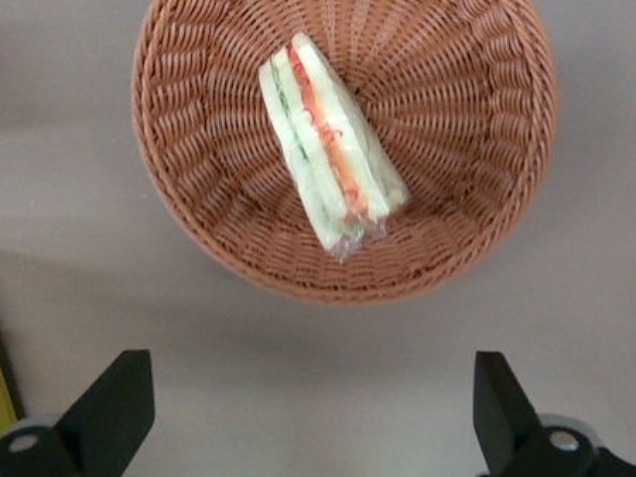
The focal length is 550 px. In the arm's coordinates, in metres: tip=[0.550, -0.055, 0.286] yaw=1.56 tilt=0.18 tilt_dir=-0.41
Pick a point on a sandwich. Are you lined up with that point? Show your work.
Sandwich: at (327, 147)
Going straight down, the gripper lands at: (357, 173)
Error right in the picture ≈ -0.020 m
Error up in the picture ≈ 0.012 m
Picture right, in the arm's axes = (cos(yaw), sin(yaw)) = (cos(1.56), sin(1.56)) = (0.011, 1.000)
Picture up, in the arm's axes = (-sin(yaw), cos(yaw)) = (-1.000, 0.011)
Move = error right × picture right + error up × picture up = -0.020 × (0.011, 1.000) + 0.012 × (-1.000, 0.011) = (-0.012, -0.020) m
Goal = tip + move = (0.550, -0.055) + (-0.012, -0.020) = (0.538, -0.075) m
Length of the move = √((-0.012)² + (-0.020)²) = 0.023 m
Lined up (within 0.02 m)? 0.023 ≥ 0.02, so no
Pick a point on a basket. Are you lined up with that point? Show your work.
Basket: at (192, 7)
Going straight down, the gripper lands at: (357, 173)
Error right in the picture ≈ -0.115 m
Error up in the picture ≈ 0.096 m
Picture right, in the arm's axes = (cos(yaw), sin(yaw)) = (cos(1.56), sin(1.56)) = (0.011, 1.000)
Picture up, in the arm's axes = (-sin(yaw), cos(yaw)) = (-1.000, 0.011)
Move = error right × picture right + error up × picture up = -0.115 × (0.011, 1.000) + 0.096 × (-1.000, 0.011) = (-0.097, -0.114) m
Goal = tip + move = (0.550, -0.055) + (-0.097, -0.114) = (0.453, -0.169) m
Length of the move = √((-0.097)² + (-0.114)²) = 0.150 m
Lined up (within 0.02 m)? 0.150 ≥ 0.02, so no
